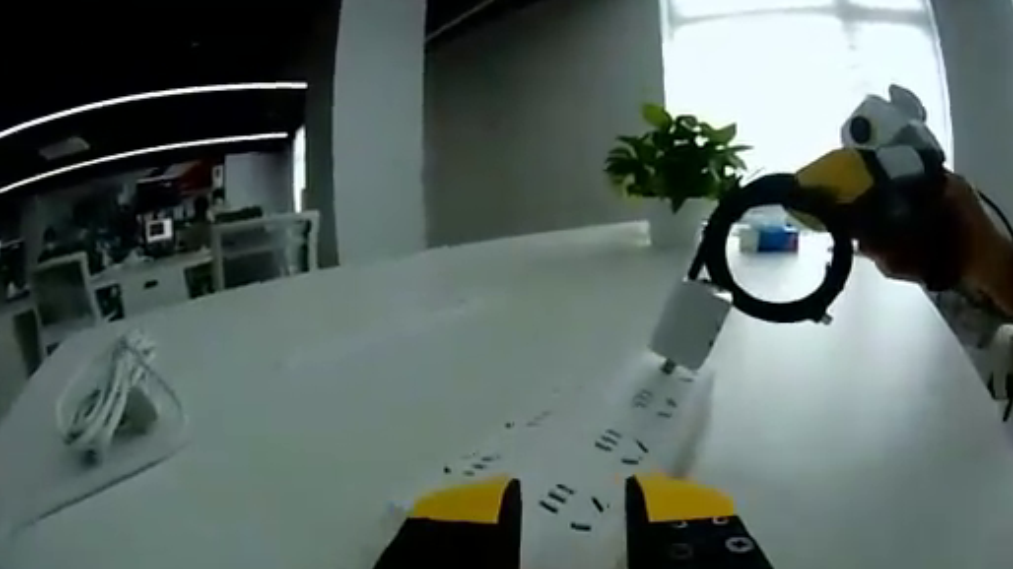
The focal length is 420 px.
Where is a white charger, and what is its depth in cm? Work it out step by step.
Location: (688, 319)
Opposite edges: (669, 365), (709, 284)
Apparent span = sqrt((709 - 669)^2 + (365 - 284)^2) = 90 px
Physical span ≈ 5.3 cm
Distance from the camera = focal length * physical span / apparent span = 420 * 5.3 / 90 = 24.7 cm
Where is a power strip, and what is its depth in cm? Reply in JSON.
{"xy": [584, 471], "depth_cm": 17.0}
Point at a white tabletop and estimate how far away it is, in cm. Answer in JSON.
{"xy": [308, 382], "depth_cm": 29.6}
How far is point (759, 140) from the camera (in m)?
2.053
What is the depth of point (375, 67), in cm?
247.2
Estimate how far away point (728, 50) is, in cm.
203.1
